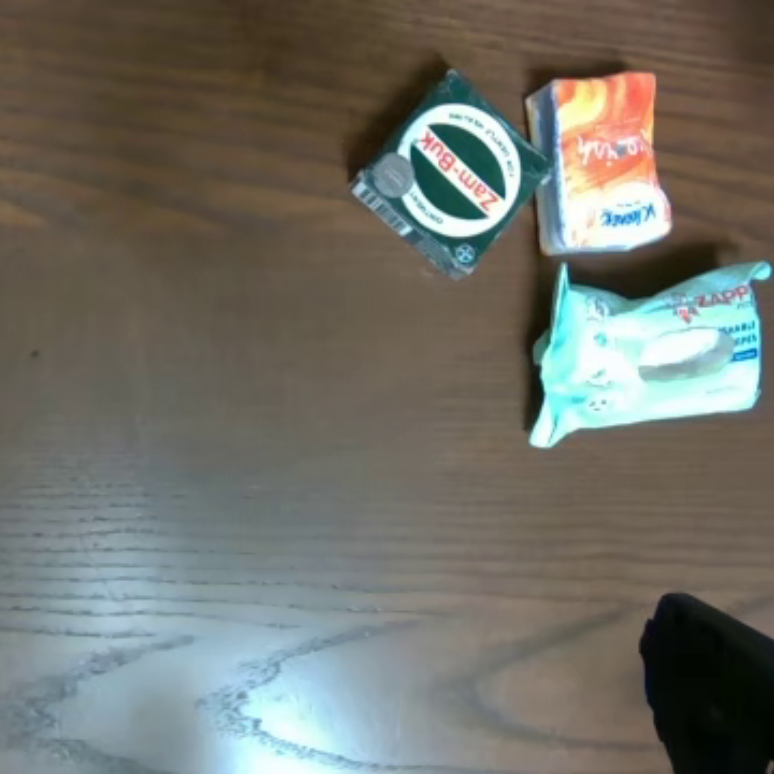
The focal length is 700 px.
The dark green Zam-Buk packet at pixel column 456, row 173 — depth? Measured from the camera, the dark green Zam-Buk packet at pixel column 456, row 173 is 29.7 cm away.
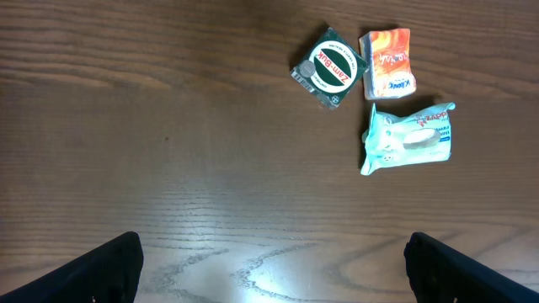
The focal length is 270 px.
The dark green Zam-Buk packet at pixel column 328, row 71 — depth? Measured from the camera, the dark green Zam-Buk packet at pixel column 328, row 71 is 29.7 cm away.
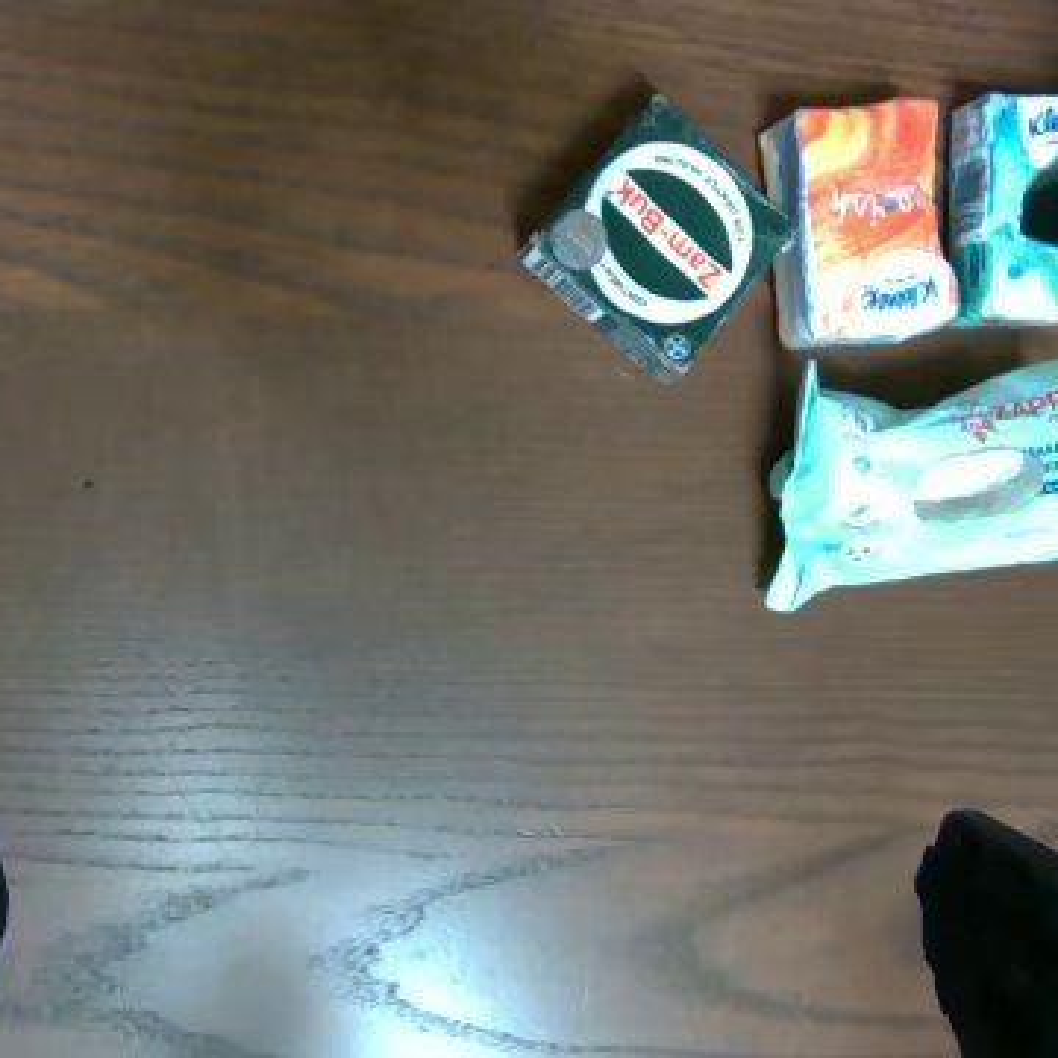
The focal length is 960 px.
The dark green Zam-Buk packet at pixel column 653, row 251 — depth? Measured from the camera, the dark green Zam-Buk packet at pixel column 653, row 251 is 29.7 cm away.
